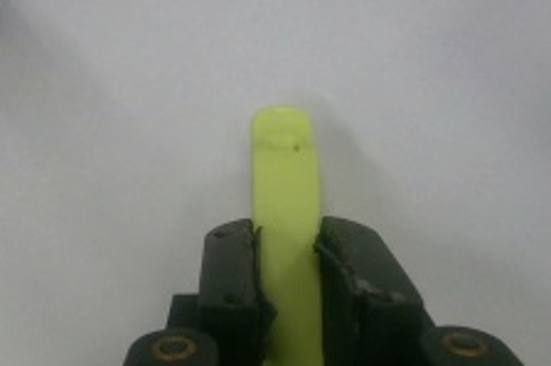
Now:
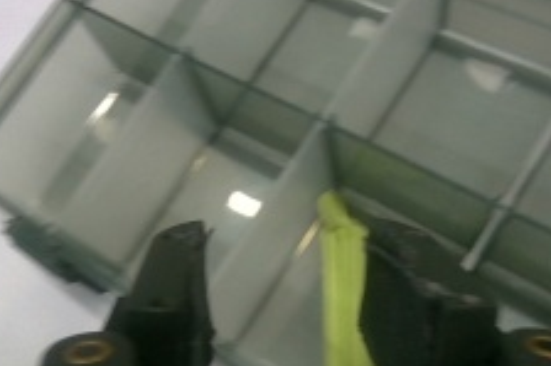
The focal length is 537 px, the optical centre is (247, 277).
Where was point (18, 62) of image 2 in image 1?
out of view
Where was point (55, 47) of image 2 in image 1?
out of view
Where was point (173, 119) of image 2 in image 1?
out of view
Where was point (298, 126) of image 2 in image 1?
out of view
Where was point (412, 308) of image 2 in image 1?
on the gripper
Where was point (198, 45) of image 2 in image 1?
out of view
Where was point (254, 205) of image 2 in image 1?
out of view
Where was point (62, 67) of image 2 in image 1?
out of view
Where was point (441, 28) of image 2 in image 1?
out of view
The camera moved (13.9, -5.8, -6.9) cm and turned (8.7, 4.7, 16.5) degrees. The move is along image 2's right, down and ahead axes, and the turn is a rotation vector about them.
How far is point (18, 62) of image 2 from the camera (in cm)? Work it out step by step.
Match in image 1: out of view, so can't triangulate
Depth ≈ 16.8 cm
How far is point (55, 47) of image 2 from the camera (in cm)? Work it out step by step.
Match in image 1: out of view, so can't triangulate
Depth ≈ 17.4 cm
